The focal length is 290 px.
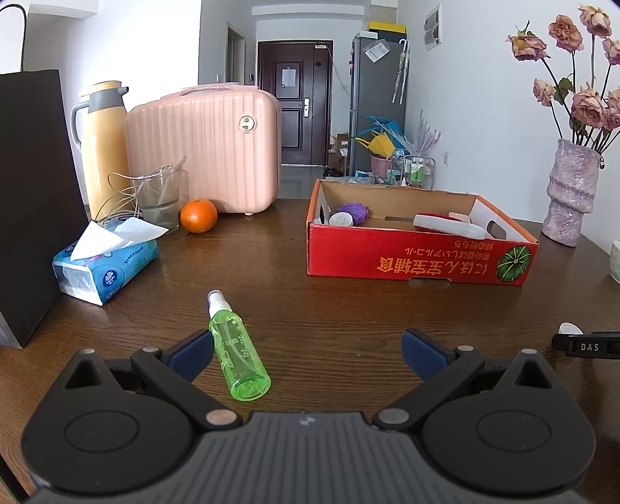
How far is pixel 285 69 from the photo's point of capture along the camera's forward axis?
4040 mm

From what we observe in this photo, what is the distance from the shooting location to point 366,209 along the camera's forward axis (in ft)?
1.828

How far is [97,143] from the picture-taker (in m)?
0.470

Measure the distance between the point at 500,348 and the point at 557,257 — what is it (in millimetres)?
382

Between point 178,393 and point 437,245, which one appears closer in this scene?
point 178,393

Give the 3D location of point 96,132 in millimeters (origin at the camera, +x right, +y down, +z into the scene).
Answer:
(-449, -255, 463)

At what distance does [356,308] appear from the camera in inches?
12.48

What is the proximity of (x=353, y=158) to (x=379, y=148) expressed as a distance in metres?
0.494

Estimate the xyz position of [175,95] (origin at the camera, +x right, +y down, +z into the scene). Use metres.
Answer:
(-0.280, -0.331, 0.511)

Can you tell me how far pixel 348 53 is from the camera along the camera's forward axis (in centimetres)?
383.8

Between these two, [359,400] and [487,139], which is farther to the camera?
[487,139]

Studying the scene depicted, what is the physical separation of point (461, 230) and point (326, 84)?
4628mm

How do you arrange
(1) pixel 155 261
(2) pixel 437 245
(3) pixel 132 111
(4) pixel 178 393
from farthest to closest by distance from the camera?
(3) pixel 132 111, (1) pixel 155 261, (2) pixel 437 245, (4) pixel 178 393

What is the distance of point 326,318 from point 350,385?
90mm

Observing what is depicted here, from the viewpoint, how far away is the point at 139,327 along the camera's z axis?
27.0cm

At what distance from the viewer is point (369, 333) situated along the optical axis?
0.925 feet

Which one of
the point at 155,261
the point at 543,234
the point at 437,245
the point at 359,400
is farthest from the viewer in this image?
the point at 543,234

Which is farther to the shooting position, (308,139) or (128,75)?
(308,139)

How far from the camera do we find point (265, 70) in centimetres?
404.3

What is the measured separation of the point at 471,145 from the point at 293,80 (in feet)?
11.975

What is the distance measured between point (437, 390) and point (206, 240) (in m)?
0.447

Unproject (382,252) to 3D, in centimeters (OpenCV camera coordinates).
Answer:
(8.8, 0.1, 34.8)

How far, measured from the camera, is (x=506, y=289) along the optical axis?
352mm
